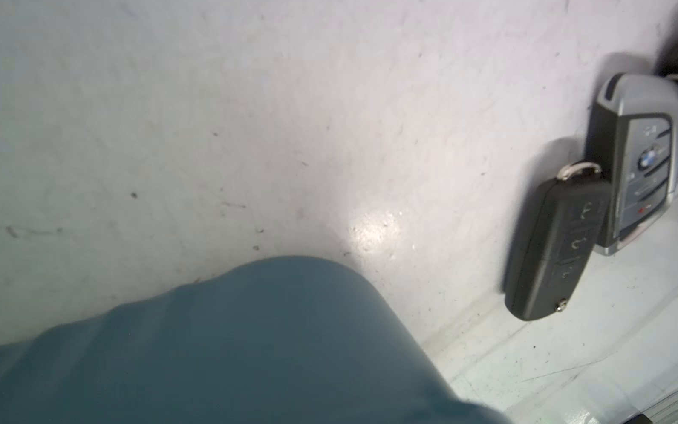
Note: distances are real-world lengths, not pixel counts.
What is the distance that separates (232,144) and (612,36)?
4.98 inches

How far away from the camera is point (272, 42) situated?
67mm

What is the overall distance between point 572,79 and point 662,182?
6.5 centimetres

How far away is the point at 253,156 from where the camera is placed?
0.248ft

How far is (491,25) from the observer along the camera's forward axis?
8.1 centimetres

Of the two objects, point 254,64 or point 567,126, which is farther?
point 567,126

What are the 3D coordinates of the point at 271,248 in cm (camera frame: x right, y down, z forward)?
(-2.1, 1.1, 8.9)

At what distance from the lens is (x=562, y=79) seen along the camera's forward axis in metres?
0.10

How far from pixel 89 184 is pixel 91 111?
1.6 cm

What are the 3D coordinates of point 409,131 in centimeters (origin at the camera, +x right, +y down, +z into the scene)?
(2.1, -2.3, 8.7)

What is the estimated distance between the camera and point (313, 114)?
76 mm

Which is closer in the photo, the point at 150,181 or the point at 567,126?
the point at 150,181

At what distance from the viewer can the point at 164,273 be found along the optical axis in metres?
0.08

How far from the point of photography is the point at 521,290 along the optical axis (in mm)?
125

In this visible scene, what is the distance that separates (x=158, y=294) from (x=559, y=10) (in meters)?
0.14

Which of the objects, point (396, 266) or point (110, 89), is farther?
point (396, 266)

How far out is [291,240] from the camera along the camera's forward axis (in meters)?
0.09
